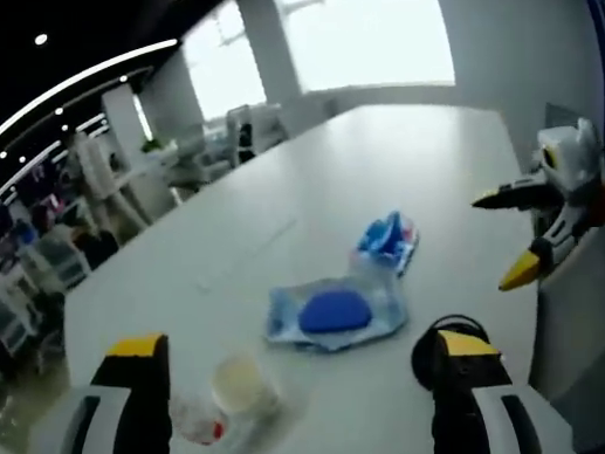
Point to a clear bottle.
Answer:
(197, 419)

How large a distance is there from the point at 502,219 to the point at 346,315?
0.421 meters

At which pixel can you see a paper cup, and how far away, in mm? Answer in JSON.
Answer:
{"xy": [243, 384], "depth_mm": 225}

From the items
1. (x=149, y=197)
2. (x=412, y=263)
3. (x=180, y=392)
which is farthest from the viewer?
(x=149, y=197)

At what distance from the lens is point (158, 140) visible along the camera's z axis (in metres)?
2.977

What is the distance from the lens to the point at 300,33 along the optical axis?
2194mm

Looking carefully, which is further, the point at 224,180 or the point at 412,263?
the point at 224,180

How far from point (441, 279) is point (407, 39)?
2317 mm

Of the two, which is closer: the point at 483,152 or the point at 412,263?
the point at 412,263

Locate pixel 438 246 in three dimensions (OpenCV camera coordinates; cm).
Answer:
(26.2, 3.6, 42.8)

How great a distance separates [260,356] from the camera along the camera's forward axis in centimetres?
33.5

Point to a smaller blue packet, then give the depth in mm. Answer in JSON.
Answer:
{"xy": [387, 240], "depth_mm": 422}

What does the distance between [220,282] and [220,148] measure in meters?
2.275

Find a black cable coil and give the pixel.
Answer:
[424,359]

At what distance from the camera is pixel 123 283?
57.9 cm

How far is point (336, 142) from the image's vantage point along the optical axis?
1124 millimetres

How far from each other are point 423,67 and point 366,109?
80.3 cm

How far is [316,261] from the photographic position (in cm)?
48.7

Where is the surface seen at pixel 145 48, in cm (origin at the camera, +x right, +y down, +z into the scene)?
(-262.3, -305.2, 273.7)

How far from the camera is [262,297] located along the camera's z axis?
439 mm

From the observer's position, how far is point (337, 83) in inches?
94.02
